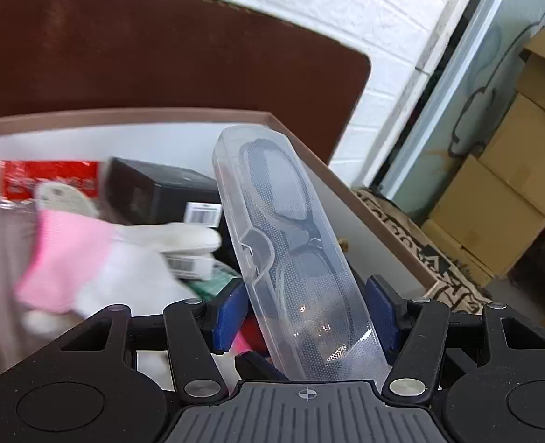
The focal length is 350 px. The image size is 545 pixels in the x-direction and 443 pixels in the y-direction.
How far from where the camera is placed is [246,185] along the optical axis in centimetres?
16.5

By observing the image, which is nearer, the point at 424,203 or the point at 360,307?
the point at 360,307

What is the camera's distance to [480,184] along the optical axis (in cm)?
100.3

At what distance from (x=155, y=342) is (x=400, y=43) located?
611 mm

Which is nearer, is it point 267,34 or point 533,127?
point 267,34

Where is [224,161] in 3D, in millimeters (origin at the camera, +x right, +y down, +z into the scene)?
(-24, -30, 172)

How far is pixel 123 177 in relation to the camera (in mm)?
288

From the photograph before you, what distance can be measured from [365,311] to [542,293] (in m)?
2.038

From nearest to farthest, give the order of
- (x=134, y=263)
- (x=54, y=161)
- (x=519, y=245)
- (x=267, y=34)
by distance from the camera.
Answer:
1. (x=134, y=263)
2. (x=54, y=161)
3. (x=267, y=34)
4. (x=519, y=245)

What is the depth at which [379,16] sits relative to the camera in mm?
452

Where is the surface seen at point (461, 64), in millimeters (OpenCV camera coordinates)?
(412, -346, 634)

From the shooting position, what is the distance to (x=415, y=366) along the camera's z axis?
6.6 cm

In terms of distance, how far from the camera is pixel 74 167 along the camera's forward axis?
0.926 feet

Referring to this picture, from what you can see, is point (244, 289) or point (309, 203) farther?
point (309, 203)

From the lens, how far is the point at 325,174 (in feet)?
1.132

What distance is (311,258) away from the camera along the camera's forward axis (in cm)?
15.1

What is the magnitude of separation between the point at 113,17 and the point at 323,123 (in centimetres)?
32.3

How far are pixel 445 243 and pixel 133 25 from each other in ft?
3.840

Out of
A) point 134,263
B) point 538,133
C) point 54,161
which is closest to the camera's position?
point 134,263

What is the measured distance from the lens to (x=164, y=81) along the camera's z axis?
302mm

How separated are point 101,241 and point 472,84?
93.3cm

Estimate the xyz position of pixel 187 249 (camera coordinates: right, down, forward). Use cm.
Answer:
(-6.1, 2.1, 24.7)

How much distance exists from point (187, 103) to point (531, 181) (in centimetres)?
104.7
